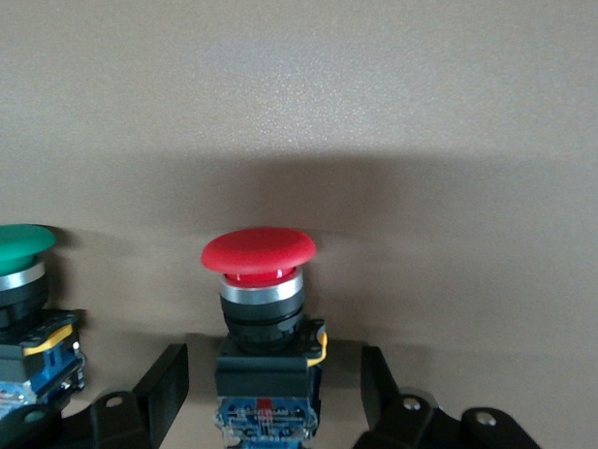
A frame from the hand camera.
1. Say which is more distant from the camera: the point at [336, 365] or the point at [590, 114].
The point at [336, 365].
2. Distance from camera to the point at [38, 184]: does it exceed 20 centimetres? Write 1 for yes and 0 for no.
0
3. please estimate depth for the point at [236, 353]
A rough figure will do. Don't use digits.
Thirteen centimetres.
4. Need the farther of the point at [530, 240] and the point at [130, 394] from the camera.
The point at [530, 240].
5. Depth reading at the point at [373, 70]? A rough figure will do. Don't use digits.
Thirteen centimetres.
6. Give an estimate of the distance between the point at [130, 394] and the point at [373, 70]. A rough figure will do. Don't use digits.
Thirteen centimetres.
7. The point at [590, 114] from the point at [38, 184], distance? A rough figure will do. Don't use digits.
Twenty-one centimetres.
